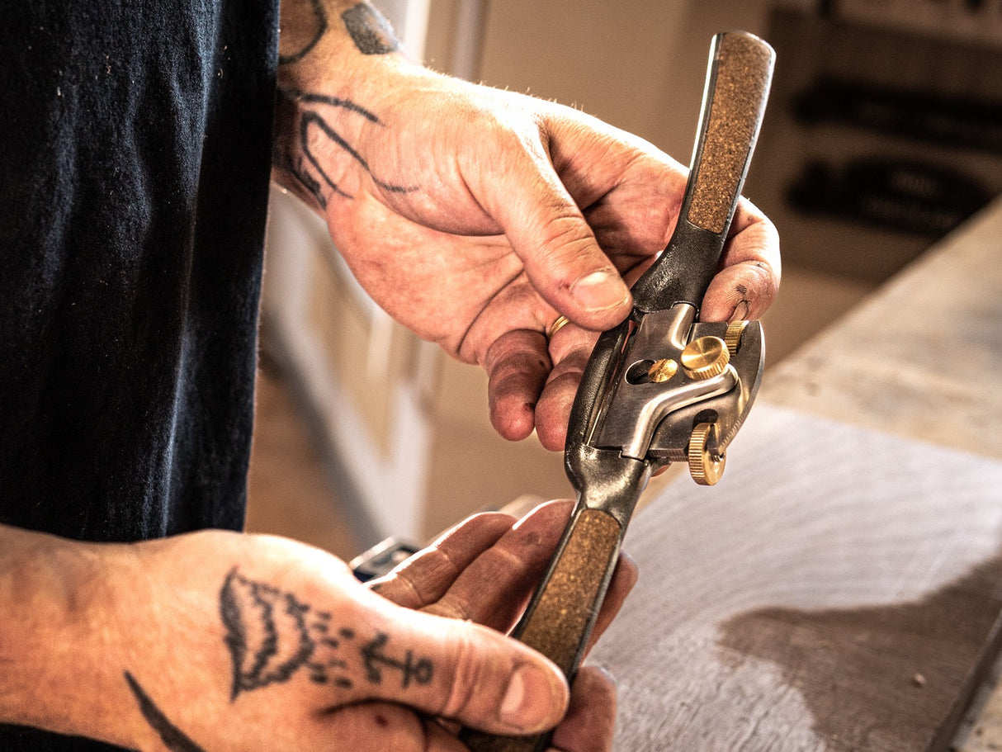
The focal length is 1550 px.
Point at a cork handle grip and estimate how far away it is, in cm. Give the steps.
Location: (713, 171)
Opposite edges: (669, 307), (753, 36)
Span in the image = √((753 - 669)² + (307 - 36)²) = 284 px
True span ≈ 8.5 cm
Distance = focal length · true span / span in the image = 1550 · 8.5 / 284 = 46.4 cm
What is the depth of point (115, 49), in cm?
41.7
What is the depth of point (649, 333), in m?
0.442
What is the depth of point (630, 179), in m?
0.502
